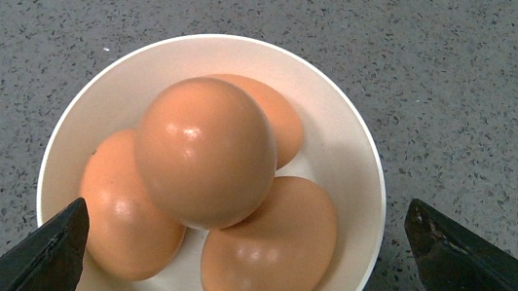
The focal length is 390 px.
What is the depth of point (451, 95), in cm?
19.7
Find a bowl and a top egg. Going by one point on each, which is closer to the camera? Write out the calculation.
Bowl: pixel (354, 148), depth ~ 14.0 cm
Top egg: pixel (206, 150), depth ~ 10.0 cm
Compare the depths: 10.0 < 14.0
Closer to the camera: top egg
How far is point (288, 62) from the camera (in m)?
0.15
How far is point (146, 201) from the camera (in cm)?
13.4
